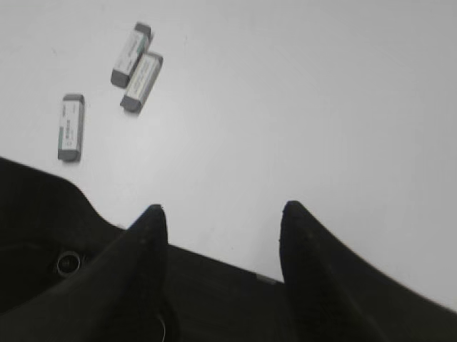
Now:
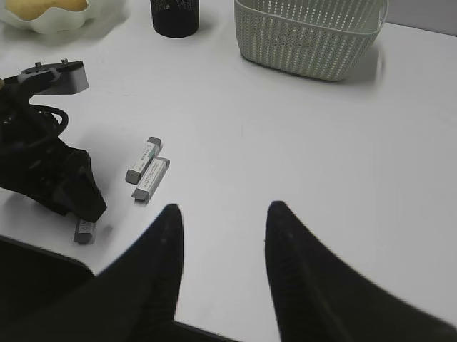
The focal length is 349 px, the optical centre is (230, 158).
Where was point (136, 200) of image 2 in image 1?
[126, 110]
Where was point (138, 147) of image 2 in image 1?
[124, 38]
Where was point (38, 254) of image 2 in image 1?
[18, 171]
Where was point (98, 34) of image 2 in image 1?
out of view
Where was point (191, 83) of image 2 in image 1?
out of view
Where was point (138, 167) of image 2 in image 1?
[125, 66]
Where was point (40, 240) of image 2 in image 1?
[18, 155]
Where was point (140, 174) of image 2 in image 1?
[128, 76]
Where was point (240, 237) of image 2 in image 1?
[248, 157]
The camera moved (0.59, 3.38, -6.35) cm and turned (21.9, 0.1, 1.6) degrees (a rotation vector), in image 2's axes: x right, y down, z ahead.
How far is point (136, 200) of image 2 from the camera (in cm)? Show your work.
In image 1: (126, 110)
Lens distortion: small
With the camera's turn undone = (126, 110) rotated by (-21.9, -0.1, -1.6) degrees = (124, 249)
Parallax in y = 249 − 200 = 49 px
Pixels from centre = 249 − 158 = 91 px
Depth = (focal length × move down − pixels from centre × move ahead) / parallax = (349 × 3.38 − 91 × (-6.35)) / 49 = (1179.62 − (-577.85)) / 49 = 1757.47 / 49 = 35.9 cm
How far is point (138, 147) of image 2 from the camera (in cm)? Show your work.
In image 1: (124, 38)
Lens distortion: small
With the camera's turn undone = (124, 38) rotated by (-21.9, -0.1, -1.6) degrees = (128, 179)
Parallax in y = 179 − 147 = 32 px
Pixels from centre = 179 − 158 = 21 px
Depth = (focal length × move down − pixels from centre × move ahead) / parallax = (349 × 3.38 − 21 × (-6.35)) / 32 = (1179.62 − (-133.35)) / 32 = 1312.97 / 32 = 41.0 cm
